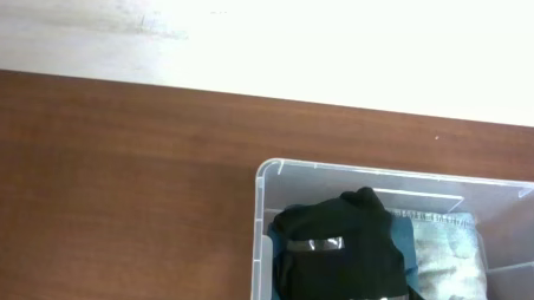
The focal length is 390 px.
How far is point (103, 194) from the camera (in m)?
0.62
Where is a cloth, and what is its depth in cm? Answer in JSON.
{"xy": [448, 252], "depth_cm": 52.9}
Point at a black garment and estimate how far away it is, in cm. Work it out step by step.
Location: (356, 272)
Edge pixels: (279, 292), (402, 255)
Size in pixels = sqrt((402 - 279)**2 + (292 - 255)**2) = 128 px
Real size ~ 15.5 cm
Depth = focal length * real size / size in pixels = 390 * 15.5 / 128 = 47.2 cm
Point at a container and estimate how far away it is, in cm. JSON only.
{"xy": [529, 248], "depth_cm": 51.0}
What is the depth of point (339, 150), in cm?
66.1
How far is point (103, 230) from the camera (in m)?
0.59
